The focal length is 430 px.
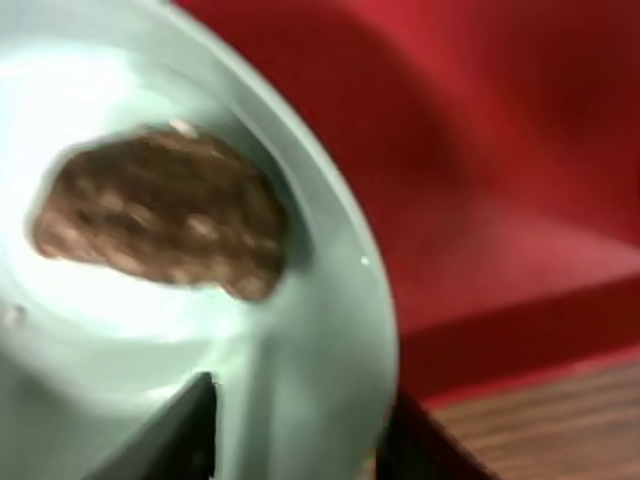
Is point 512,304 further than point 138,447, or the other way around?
point 512,304

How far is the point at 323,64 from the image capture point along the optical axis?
0.293 ft

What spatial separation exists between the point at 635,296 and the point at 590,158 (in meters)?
0.042

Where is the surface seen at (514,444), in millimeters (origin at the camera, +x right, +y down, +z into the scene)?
(64, 68, 146)

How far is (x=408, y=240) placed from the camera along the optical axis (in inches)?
4.27

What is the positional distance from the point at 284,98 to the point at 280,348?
0.055m

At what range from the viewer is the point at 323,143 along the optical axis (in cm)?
9.6

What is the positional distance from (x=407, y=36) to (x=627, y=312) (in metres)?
0.091

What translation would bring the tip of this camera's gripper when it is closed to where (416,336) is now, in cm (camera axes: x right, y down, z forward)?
(3.3, -0.7, 2.6)

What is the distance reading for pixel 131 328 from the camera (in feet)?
0.360

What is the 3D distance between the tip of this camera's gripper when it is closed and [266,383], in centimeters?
0.8

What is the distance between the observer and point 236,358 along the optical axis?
106 mm

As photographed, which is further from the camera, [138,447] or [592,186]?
[592,186]

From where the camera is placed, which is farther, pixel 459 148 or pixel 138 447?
pixel 459 148

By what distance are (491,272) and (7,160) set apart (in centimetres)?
11.8

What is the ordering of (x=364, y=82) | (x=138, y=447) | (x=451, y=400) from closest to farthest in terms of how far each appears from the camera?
1. (x=138, y=447)
2. (x=364, y=82)
3. (x=451, y=400)

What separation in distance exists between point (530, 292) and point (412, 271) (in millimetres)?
34

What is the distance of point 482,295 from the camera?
117 mm

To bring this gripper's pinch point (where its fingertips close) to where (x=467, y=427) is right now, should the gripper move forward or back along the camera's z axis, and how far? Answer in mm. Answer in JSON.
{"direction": "forward", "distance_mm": 46}

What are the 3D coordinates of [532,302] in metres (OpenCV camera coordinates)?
(0.058, 0.017, 0.120)

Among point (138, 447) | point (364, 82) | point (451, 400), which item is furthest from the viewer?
point (451, 400)

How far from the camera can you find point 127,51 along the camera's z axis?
7.9 centimetres

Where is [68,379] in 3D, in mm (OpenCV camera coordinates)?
(-68, 38, 112)

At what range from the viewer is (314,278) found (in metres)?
0.089

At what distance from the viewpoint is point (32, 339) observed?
0.357 feet

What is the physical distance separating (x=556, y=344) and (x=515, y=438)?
4.7 centimetres

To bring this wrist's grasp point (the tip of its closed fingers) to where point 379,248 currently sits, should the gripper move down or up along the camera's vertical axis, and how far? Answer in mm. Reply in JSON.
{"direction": "up", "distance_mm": 32}
